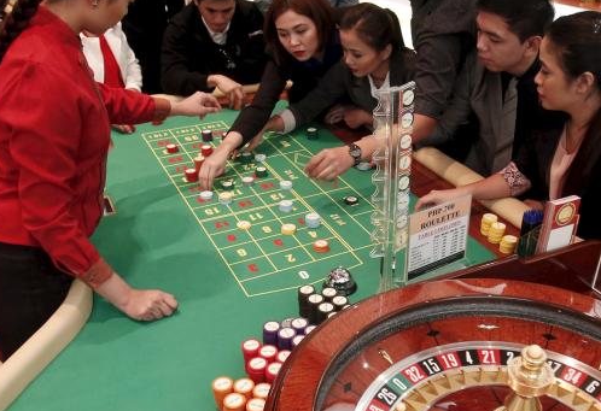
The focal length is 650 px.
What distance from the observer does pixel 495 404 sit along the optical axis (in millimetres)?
935

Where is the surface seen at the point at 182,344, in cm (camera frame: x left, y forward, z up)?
(24, 139, -29)

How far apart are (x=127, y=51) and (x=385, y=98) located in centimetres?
238

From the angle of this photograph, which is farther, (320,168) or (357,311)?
(320,168)

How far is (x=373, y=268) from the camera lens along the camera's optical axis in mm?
1605

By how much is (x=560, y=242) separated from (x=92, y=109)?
103cm

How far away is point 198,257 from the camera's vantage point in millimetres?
1708

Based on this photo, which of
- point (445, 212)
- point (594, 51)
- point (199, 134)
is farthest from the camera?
point (199, 134)

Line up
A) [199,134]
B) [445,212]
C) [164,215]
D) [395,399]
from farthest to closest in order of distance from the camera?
[199,134], [164,215], [445,212], [395,399]

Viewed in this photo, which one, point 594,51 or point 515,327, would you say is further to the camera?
point 594,51

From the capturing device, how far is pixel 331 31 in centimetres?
258

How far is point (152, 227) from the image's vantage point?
1863mm

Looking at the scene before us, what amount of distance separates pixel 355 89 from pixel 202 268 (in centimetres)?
108

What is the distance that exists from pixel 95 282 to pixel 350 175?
0.91 m

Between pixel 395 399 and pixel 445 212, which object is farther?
pixel 445 212

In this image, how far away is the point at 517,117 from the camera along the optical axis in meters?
2.09

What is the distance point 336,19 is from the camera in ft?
8.52

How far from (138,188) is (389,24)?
995mm

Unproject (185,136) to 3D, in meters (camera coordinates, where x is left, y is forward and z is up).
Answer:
(0.41, 2.48, 0.25)

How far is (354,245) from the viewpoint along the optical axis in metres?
1.72

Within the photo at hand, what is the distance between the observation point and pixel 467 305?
110 centimetres

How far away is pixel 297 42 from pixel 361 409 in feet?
5.63

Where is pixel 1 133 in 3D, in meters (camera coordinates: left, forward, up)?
(0.60, 1.44, 0.15)
